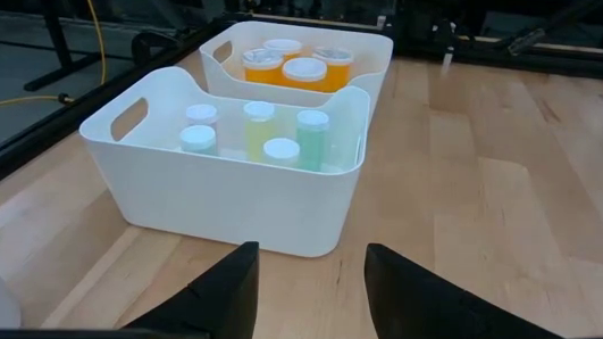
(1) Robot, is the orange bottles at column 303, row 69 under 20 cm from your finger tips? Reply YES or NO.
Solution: NO.
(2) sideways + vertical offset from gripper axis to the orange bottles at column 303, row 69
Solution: Right: 1.3 cm, up: 5.0 cm.
